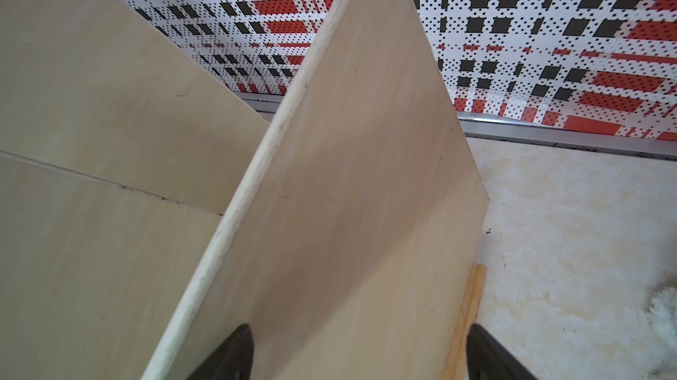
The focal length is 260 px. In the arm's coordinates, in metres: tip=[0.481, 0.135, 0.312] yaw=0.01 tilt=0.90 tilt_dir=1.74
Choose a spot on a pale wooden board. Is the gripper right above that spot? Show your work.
Pale wooden board: pixel (89, 252)
Going straight down, the gripper lands at: (382, 332)
Offset right in the picture ≈ -0.228 m
Offset up in the picture ≈ 0.051 m
Picture right, in the arm's axes = (cos(yaw), sin(yaw)) = (cos(0.01), sin(0.01)) = (1.000, 0.010)
Picture up, in the arm's axes = (-sin(yaw), cos(yaw)) = (-0.010, 1.000)
Move = offset right × picture right + offset up × picture up = -0.228 × (1.000, 0.010) + 0.051 × (-0.010, 1.000) = (-0.229, 0.049) m
Goal = tip + move = (0.481, 0.135) + (-0.229, 0.049) = (0.252, 0.184) m
Length of the move = √((-0.229)² + 0.049²) = 0.234 m
Lined up (within 0.02 m)? 0.234 ≥ 0.02, so no
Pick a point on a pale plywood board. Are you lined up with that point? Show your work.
Pale plywood board: pixel (338, 259)
Going straight down, the gripper lands at: (382, 332)
Offset right in the picture ≈ -0.015 m
Offset up in the picture ≈ 0.033 m
Picture right, in the arm's axes = (cos(yaw), sin(yaw)) = (cos(0.01), sin(0.01)) = (1.000, 0.010)
Picture up, in the arm's axes = (-sin(yaw), cos(yaw)) = (-0.010, 1.000)
Move = offset right × picture right + offset up × picture up = -0.015 × (1.000, 0.010) + 0.033 × (-0.010, 1.000) = (-0.015, 0.033) m
Goal = tip + move = (0.481, 0.135) + (-0.015, 0.033) = (0.466, 0.168) m
Length of the move = √((-0.015)² + 0.033²) = 0.036 m
Lined up (within 0.02 m)? 0.036 ≥ 0.02, so no
